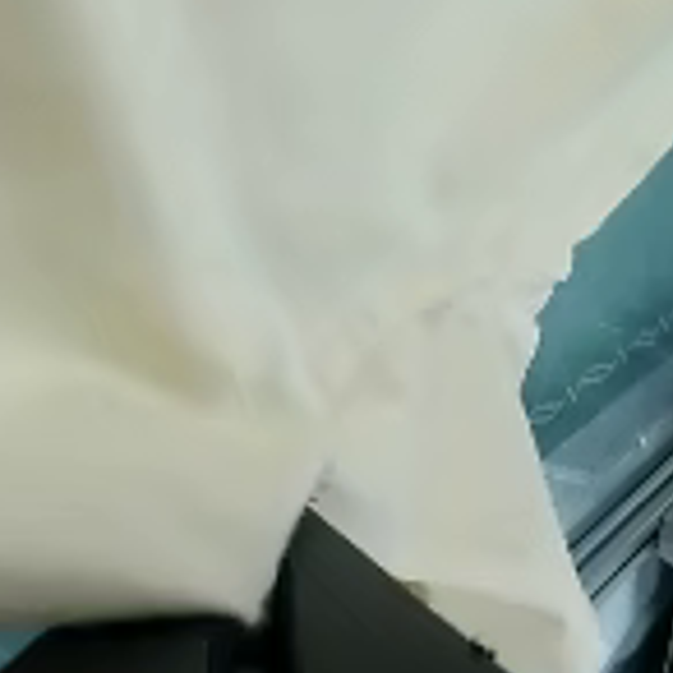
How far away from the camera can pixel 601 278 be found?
0.34 meters

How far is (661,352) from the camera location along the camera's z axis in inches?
15.97

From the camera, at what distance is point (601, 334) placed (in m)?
0.36

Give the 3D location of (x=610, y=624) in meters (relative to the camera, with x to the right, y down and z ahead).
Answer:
(0.113, 0.120, 0.463)

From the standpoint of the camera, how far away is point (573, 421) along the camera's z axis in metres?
0.36

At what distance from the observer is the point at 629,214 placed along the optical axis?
345mm

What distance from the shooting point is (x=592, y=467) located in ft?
1.27

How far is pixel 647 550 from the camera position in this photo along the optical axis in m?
0.47

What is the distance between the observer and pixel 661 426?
0.43 m

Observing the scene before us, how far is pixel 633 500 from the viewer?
0.43m

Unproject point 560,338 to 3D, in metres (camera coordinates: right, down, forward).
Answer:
(0.066, 0.001, 0.335)
